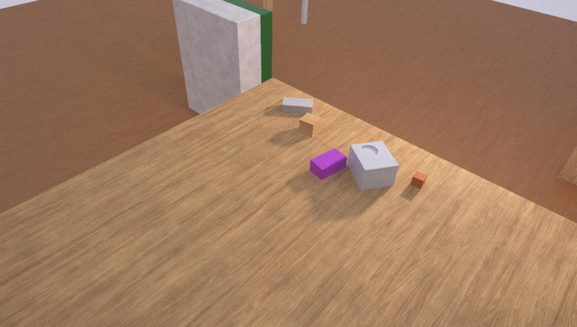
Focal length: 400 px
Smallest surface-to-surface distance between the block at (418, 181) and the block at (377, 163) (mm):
38 mm
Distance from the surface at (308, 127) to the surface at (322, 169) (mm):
163 mm
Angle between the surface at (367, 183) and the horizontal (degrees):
90°
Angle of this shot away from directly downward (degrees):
49°
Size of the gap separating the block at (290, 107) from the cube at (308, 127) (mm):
50 mm
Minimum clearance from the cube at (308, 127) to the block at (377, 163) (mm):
126 mm
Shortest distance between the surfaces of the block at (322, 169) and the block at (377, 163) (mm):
8 mm
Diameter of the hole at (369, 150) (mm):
38 mm
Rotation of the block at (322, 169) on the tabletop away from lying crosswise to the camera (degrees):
37°
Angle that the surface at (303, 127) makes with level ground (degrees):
90°
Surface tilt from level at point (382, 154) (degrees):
1°
